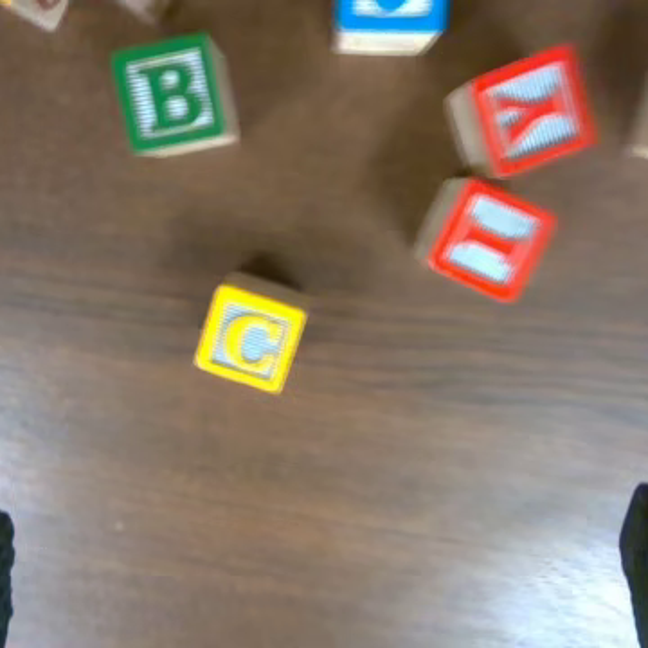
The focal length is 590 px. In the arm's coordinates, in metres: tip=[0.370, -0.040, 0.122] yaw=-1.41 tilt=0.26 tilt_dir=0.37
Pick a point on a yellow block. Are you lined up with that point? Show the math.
Yellow block: pixel (252, 330)
Where the gripper would land: (315, 344)
Error right in the image ~ -0.019 m
Error up in the image ~ 0.011 m
Image right, in the arm's axes = (cos(yaw), sin(yaw)) = (cos(-1.41), sin(-1.41)) = (0.160, -0.987)
Image up, in the arm's axes = (-sin(yaw), cos(yaw)) = (0.987, 0.160)
Move = error right * image right + error up * image up = -0.019 * (0.160, -0.987) + 0.011 * (0.987, 0.160) = (0.008, 0.021) m
New position = tip + move = (0.370, -0.040) + (0.008, 0.021) = (0.378, -0.019) m
Length of the move = sqrt(0.008**2 + 0.021**2) = 0.022 m
Lined up (within 0.02 m)? 0.022 >= 0.02, so no
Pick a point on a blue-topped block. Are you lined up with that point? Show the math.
Blue-topped block: pixel (377, 29)
Where the gripper would land: (315, 344)
Error right in the image ~ 0.018 m
Error up in the image ~ 0.102 m
Image right, in the arm's axes = (cos(yaw), sin(yaw)) = (cos(-1.41), sin(-1.41)) = (0.160, -0.987)
Image up, in the arm's axes = (-sin(yaw), cos(yaw)) = (0.987, 0.160)
Move = error right * image right + error up * image up = 0.018 * (0.160, -0.987) + 0.102 * (0.987, 0.160) = (0.104, -0.001) m
New position = tip + move = (0.370, -0.040) + (0.104, -0.001) = (0.474, -0.041) m
Length of the move = sqrt(0.104**2 + (-0.001)**2) = 0.104 m
Lined up (within 0.02 m)? 0.104 >= 0.02, so no
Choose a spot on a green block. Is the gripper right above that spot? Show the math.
Green block: pixel (173, 83)
Where the gripper would land: (315, 344)
Error right in the image ~ -0.042 m
Error up in the image ~ 0.088 m
Image right, in the arm's axes = (cos(yaw), sin(yaw)) = (cos(-1.41), sin(-1.41)) = (0.160, -0.987)
Image up, in the arm's axes = (-sin(yaw), cos(yaw)) = (0.987, 0.160)
Move = error right * image right + error up * image up = -0.042 * (0.160, -0.987) + 0.088 * (0.987, 0.160) = (0.080, 0.056) m
New position = tip + move = (0.370, -0.040) + (0.080, 0.056) = (0.450, 0.016) m
Length of the move = sqrt(0.080**2 + 0.056**2) = 0.098 m
Lined up (within 0.02 m)? 0.098 >= 0.02, so no
